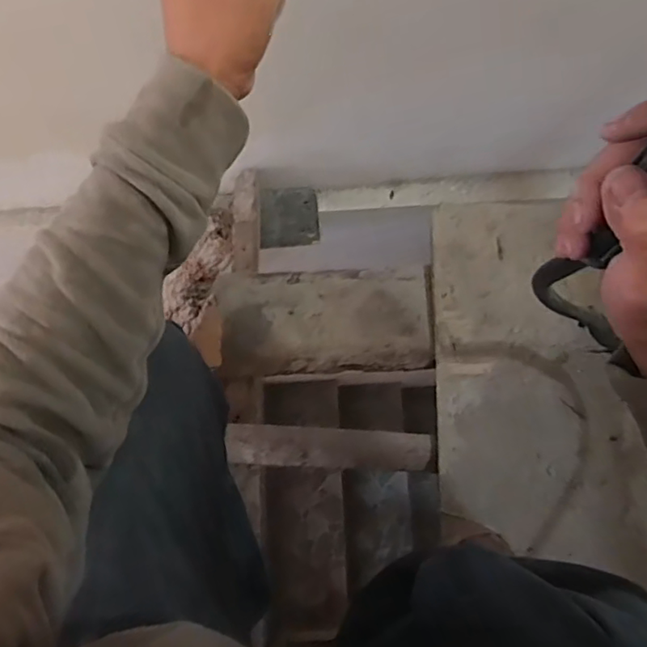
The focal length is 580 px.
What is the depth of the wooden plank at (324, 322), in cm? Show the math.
Opposite edges: (223, 326), (429, 315)
Actual size ≈ 26.4 cm
Apparent size = √((429 − 223)² + (326 − 315)²) = 206 px
Distance from the camera = focal length × actual size / apparent size = 580 × 26.4 / 206 = 74.3 cm
